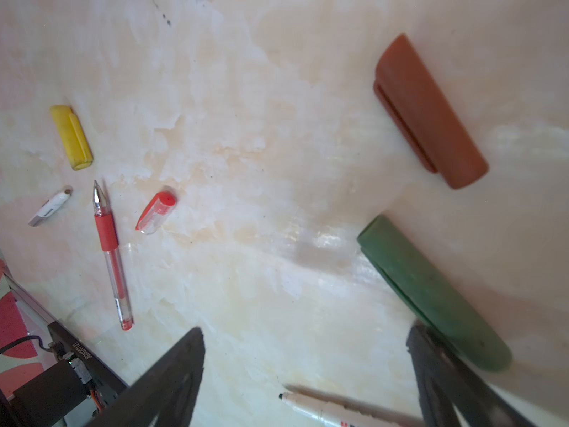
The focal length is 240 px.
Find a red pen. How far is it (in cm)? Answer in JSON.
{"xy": [102, 209], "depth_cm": 18.3}
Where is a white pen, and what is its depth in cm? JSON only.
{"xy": [328, 412], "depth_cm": 12.5}
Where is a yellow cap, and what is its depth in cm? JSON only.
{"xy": [69, 129], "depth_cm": 17.1}
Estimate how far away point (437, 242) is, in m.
0.084
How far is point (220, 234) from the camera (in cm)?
13.6
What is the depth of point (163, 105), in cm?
12.9
